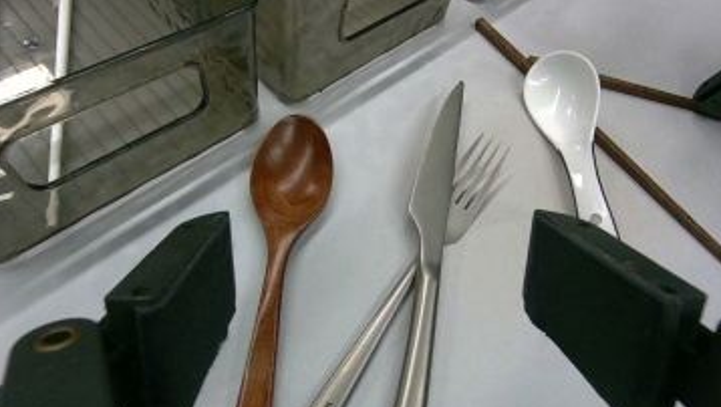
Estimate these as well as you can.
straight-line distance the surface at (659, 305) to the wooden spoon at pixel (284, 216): 0.164 m.
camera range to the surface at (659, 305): 0.066 m.
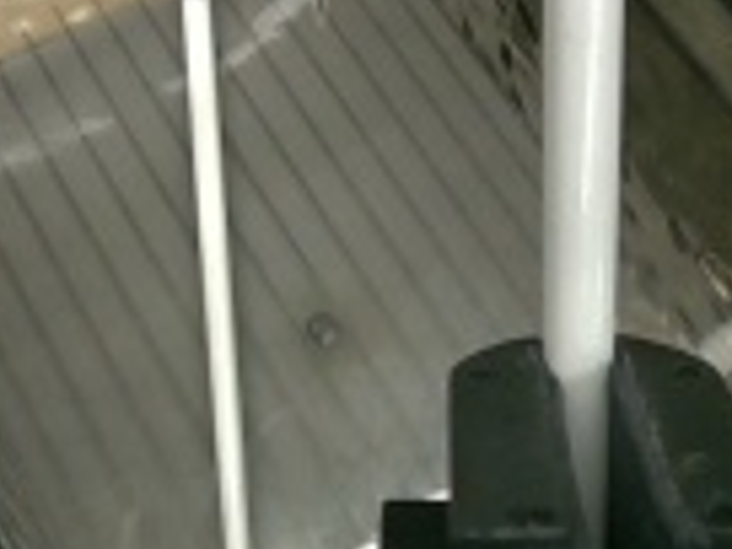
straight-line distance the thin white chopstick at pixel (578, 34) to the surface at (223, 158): 0.222 m.
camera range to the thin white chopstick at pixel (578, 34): 0.083 m.
